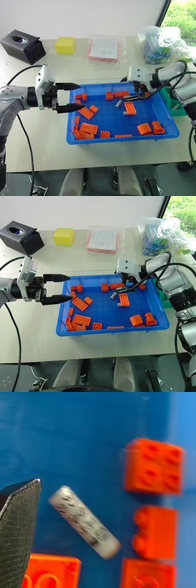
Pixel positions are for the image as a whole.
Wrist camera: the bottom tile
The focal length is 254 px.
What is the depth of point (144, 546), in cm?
14.3
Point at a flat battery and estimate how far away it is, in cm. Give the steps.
Location: (83, 522)
Edges: (56, 491), (115, 554)
Apparent size = sqrt((115 - 56)^2 + (554 - 491)^2) = 86 px
Real size ≈ 4.8 cm
Depth = focal length * real size / apparent size = 254 * 4.8 / 86 = 14.2 cm
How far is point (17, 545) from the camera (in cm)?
7.6
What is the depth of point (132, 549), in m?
0.15
